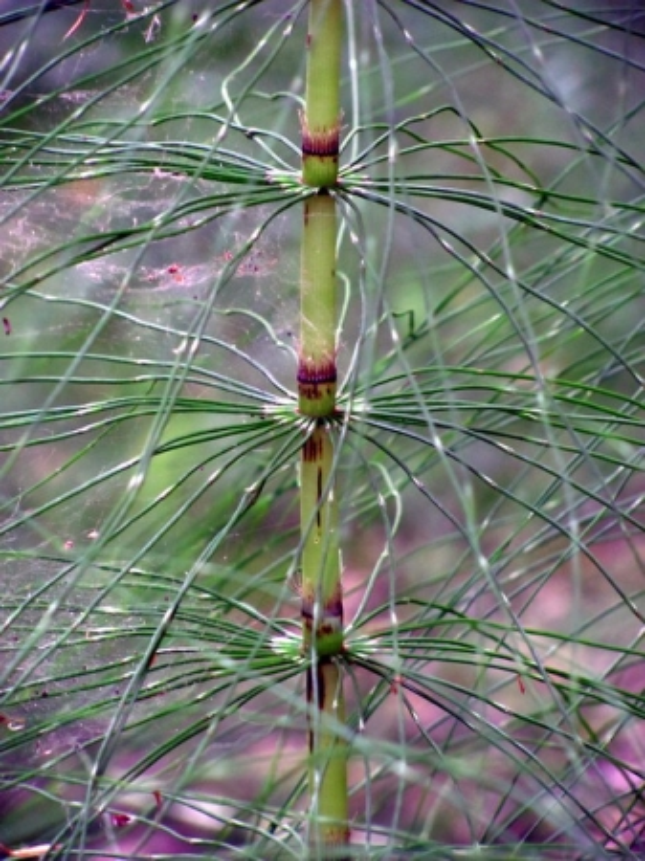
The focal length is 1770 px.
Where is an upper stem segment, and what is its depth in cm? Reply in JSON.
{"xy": [318, 309], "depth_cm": 34.0}
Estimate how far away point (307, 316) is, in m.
0.34
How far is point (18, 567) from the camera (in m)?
0.39
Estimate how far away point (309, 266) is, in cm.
33.9
